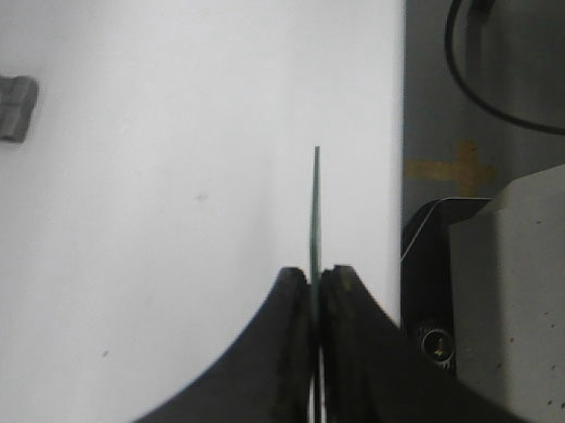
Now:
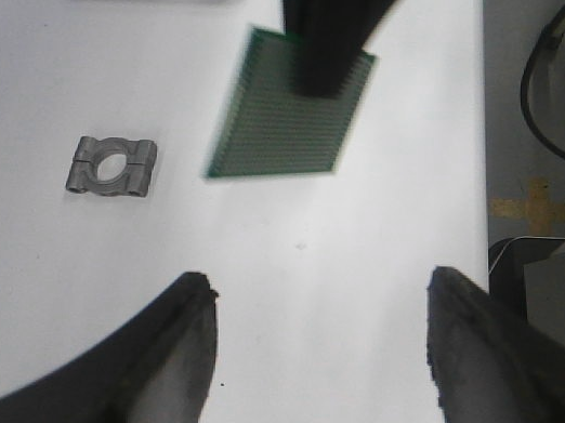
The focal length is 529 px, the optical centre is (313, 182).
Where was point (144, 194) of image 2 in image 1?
[21, 139]
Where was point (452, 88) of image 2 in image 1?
[371, 29]
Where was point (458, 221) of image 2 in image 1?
[371, 170]
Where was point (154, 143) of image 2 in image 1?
[34, 80]
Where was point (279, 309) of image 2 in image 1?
[175, 267]
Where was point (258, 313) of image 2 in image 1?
[150, 271]
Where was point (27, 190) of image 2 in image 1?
out of view
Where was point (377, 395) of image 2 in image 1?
hidden
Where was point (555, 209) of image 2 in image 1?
[483, 170]
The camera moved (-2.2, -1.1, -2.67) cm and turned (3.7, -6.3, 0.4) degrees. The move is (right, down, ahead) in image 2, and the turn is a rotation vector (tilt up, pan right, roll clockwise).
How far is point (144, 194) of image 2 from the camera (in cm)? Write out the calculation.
Same point in image 1: (21, 139)
Lens distortion: small
Without the rotation = (21, 139) rotated by (-3.7, 6.3, -0.4) degrees = (93, 176)
Disparity in x = 93 − 144 = -51 px
Pixels from centre = 93 − 313 = -220 px
Depth = (focal length × move right − pixels from centre × move ahead) / disparity = (529 × (-2.2) − (-220) × (-2.67)) / (-51) = (-1163.8 − 587.4) / (-51) = -1751.2 / (-51) = 34.3 cm
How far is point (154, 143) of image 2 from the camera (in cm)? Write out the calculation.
Same point in image 1: (34, 80)
Lens distortion: small
Without the rotation = (34, 80) rotated by (-3.7, 6.3, -0.4) degrees = (106, 121)
Disparity in x = 106 − 154 = -48 px
Pixels from centre = 106 − 313 = -207 px
Depth = (focal length × move right − pixels from centre × move ahead) / disparity = (529 × (-2.2) − (-207) × (-2.67)) / (-48) = (-1163.8 − 552.69) / (-48) = -1716.49 / (-48) = 35.8 cm
